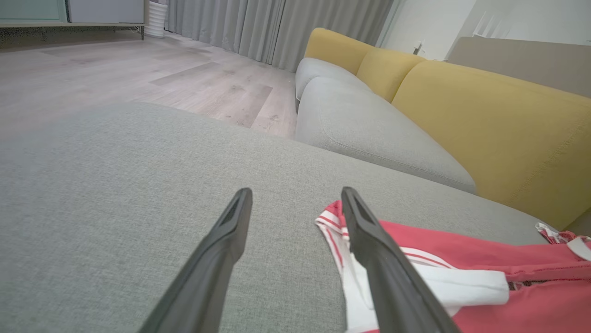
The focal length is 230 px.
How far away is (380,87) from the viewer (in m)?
1.782

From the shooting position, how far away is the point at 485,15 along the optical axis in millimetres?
1430

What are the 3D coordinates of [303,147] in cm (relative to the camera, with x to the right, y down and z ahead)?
(1.6, -5.6, 43.2)

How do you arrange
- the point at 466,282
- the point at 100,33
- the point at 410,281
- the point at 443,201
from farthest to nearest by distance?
the point at 100,33 > the point at 443,201 > the point at 466,282 > the point at 410,281

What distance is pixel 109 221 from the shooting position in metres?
0.186

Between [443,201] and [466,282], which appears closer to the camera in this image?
[466,282]

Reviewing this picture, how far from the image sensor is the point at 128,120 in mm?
333

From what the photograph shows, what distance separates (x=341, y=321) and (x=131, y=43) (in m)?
2.866

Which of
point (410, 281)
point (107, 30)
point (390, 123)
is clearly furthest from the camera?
point (107, 30)

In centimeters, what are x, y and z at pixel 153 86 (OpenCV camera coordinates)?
(-89.6, -57.0, 140.6)

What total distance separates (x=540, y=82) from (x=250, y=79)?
213.2 cm

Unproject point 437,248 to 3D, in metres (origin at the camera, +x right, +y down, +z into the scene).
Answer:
(0.160, 0.080, 0.249)

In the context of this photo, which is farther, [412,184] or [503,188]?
[503,188]

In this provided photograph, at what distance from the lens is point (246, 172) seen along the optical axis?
291 mm

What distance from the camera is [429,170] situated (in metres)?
0.654

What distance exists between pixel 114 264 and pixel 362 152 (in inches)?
22.73

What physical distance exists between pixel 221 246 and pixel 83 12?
97.07 inches

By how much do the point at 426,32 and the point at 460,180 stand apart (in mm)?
1945

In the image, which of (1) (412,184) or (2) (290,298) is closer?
(2) (290,298)

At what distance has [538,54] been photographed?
95.9cm

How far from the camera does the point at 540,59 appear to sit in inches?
37.08

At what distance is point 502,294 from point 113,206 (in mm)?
367

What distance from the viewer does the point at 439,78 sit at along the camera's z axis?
114.2 cm
